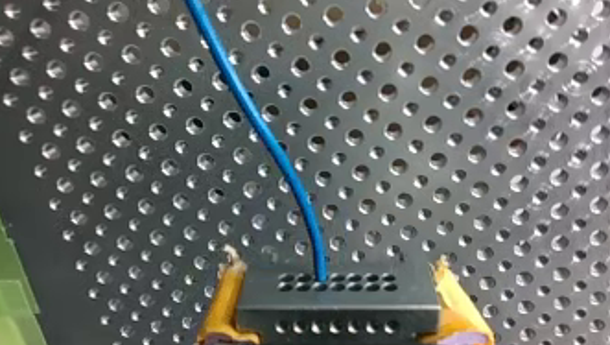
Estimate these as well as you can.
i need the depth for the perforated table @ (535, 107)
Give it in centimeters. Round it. 27 centimetres.
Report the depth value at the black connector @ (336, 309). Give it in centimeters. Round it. 11 centimetres.
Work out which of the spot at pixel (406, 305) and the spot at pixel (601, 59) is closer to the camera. The spot at pixel (406, 305).
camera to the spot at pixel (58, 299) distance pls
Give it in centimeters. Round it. 34 centimetres.
